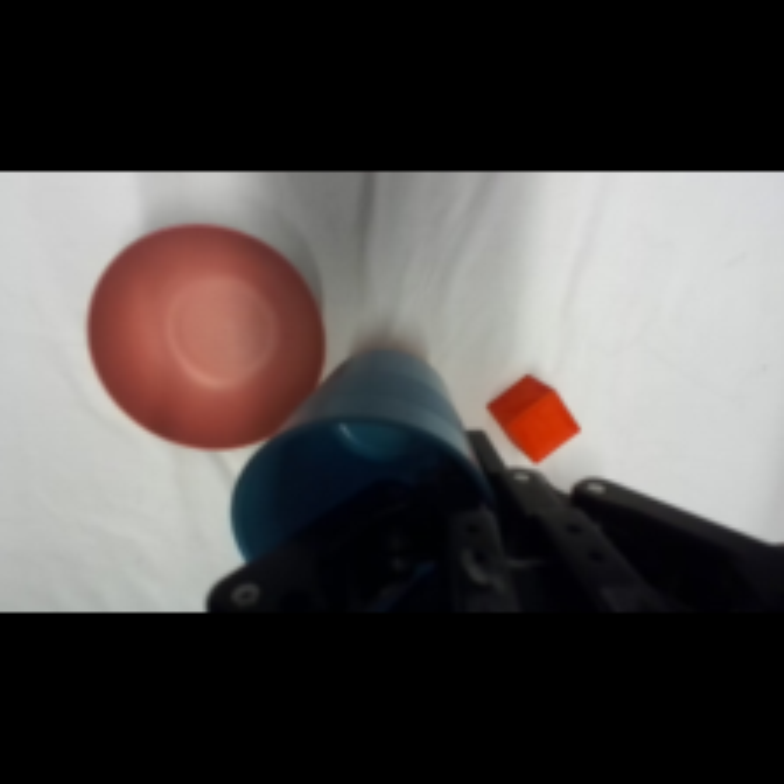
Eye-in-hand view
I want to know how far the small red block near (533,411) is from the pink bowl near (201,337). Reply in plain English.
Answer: It's about 31.0 centimeters.
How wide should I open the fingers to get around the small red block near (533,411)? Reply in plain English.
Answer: Around 5.9 centimeters, I'd say.
